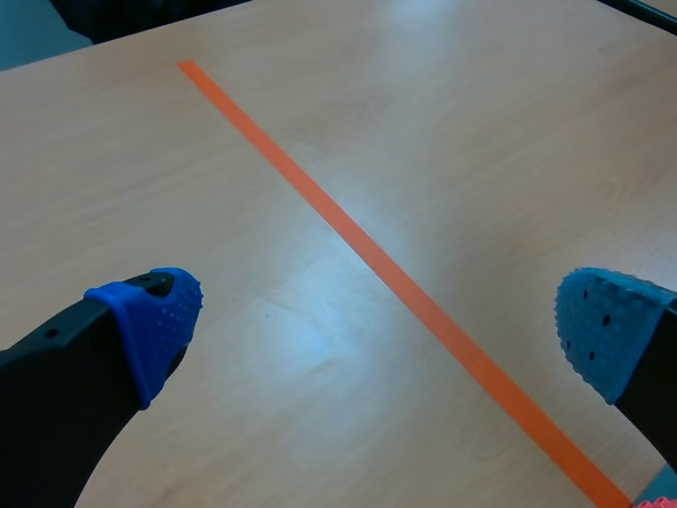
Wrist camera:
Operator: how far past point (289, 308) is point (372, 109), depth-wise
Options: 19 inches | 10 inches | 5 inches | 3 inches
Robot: 5 inches
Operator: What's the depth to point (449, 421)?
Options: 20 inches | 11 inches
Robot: 11 inches
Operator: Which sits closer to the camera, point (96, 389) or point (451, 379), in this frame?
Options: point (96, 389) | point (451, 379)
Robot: point (96, 389)
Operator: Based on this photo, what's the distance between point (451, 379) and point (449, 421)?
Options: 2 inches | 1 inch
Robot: 1 inch
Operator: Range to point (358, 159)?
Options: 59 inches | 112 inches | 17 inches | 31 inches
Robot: 17 inches
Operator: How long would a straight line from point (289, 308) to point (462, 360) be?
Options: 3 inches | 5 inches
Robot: 5 inches
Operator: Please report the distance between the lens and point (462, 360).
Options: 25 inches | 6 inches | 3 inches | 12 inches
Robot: 12 inches
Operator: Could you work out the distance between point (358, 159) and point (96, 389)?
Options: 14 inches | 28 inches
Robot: 14 inches
